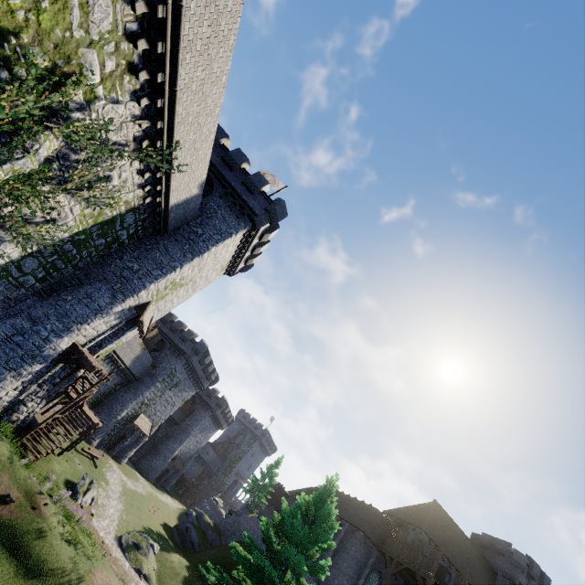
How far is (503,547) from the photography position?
40438mm

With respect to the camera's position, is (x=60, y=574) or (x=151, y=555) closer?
(x=60, y=574)

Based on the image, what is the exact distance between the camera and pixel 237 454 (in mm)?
75312

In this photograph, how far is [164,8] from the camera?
27.9 feet

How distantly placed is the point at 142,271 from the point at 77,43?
12.3 meters

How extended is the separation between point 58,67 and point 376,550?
40910 millimetres

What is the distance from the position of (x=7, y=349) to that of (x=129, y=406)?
26228mm

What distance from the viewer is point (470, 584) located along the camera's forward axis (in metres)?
34.7

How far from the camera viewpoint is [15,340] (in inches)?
557

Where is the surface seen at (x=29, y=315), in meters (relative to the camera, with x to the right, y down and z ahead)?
(-13.38, 1.19, 14.89)

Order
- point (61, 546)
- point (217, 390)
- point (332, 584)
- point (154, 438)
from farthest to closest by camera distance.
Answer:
point (217, 390) → point (154, 438) → point (332, 584) → point (61, 546)

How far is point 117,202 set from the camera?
14.3m

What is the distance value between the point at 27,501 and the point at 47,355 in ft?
21.7

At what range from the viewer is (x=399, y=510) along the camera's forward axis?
4006 cm

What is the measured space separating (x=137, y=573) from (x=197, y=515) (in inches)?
847

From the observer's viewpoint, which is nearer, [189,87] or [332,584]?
[189,87]

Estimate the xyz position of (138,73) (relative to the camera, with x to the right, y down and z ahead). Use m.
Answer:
(-5.13, -7.30, 9.75)

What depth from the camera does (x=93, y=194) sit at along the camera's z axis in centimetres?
1245

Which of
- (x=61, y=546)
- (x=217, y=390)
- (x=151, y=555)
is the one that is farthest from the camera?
(x=217, y=390)

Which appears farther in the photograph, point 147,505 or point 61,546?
point 147,505

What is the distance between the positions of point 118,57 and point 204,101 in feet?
12.4

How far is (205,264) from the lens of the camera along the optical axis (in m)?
22.9

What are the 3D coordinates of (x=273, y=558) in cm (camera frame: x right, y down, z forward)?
(-93, 1323, 1457)
